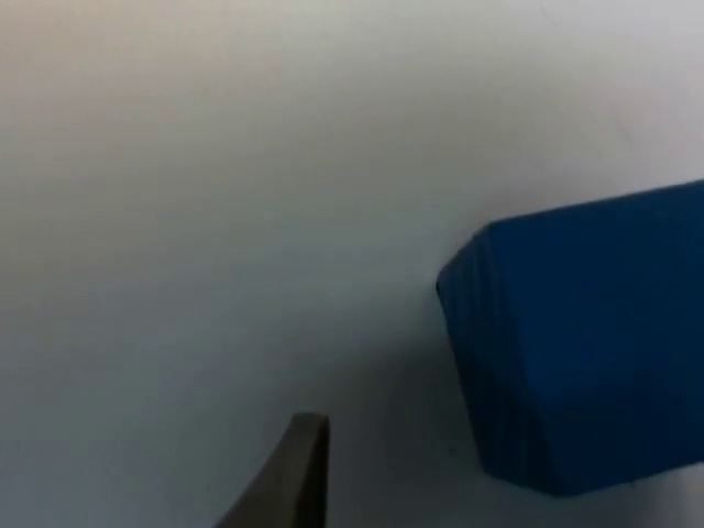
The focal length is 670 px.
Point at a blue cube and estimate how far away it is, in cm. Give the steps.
Position in the image: (583, 342)
Edges: (564, 208), (619, 483)
Size in pixels = √((619 − 564)² + (483 − 208)²) = 280 px
Physical size ≈ 4.8 cm
Distance = focal length × physical size ÷ size in pixels = 670 × 4.8 ÷ 280 = 11.5 cm
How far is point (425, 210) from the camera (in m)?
0.176
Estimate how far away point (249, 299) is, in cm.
16.7
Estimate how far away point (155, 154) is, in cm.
17.3
